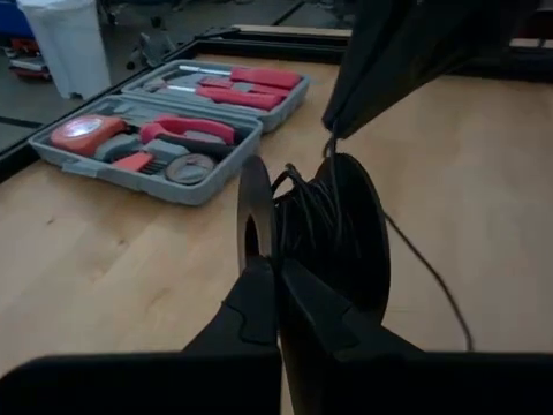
I can touch the tool case at [138, 107] with my fingertips by moving 0.13 m left, 0.02 m up and 0.32 m forward.
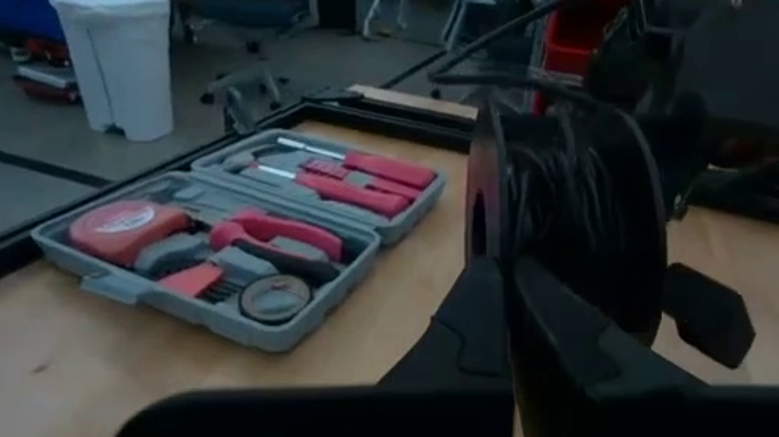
I can touch the spool at [615, 281] with my fingertips by moving 0.03 m right, 0.01 m down and 0.01 m forward.
